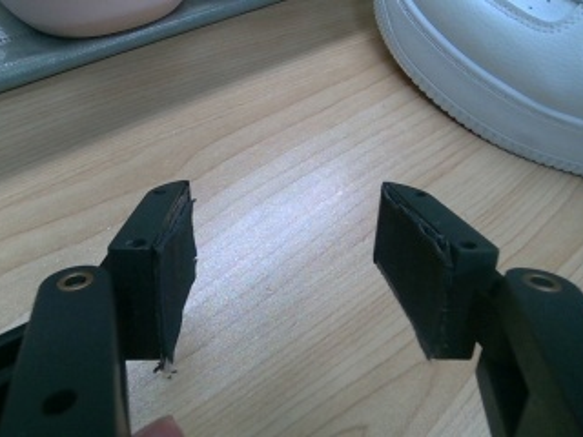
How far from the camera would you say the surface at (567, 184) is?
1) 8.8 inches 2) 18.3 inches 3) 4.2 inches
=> 1)
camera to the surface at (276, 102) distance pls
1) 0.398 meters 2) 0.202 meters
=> 2)
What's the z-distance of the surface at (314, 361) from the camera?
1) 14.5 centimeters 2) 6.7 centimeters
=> 1)
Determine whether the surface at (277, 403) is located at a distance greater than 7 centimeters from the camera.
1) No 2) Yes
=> 2)
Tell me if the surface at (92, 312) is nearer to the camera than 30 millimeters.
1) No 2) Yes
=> 1)
